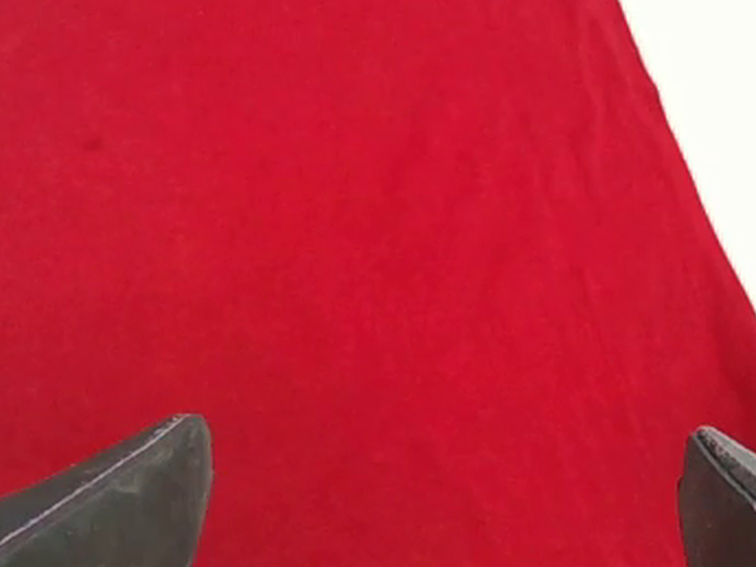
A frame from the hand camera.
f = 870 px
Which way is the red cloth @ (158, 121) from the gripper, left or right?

Left

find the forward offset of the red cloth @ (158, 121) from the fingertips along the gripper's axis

23.9 cm

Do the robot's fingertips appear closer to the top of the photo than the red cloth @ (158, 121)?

No

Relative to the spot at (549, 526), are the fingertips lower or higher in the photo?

Higher

